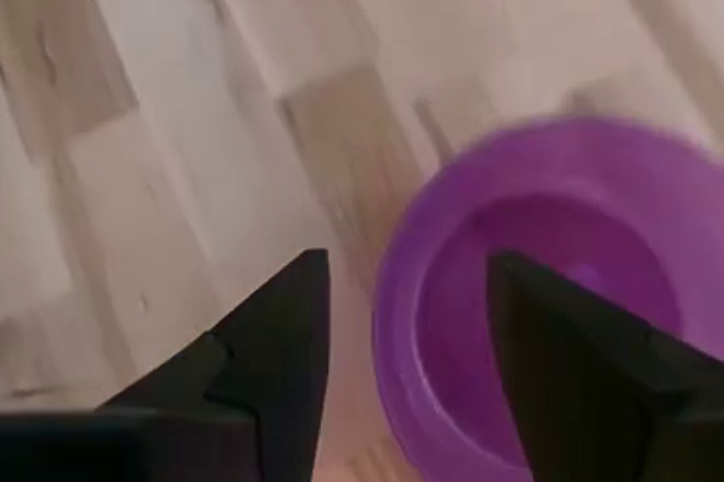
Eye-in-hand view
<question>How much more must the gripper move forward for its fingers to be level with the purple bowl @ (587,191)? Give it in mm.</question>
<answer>106 mm</answer>
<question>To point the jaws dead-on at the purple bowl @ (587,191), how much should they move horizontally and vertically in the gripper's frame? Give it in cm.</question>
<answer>6.9 cm to the right, 3.0 cm down</answer>
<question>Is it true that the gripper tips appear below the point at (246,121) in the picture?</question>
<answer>yes</answer>
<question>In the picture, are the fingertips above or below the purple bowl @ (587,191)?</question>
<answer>below</answer>
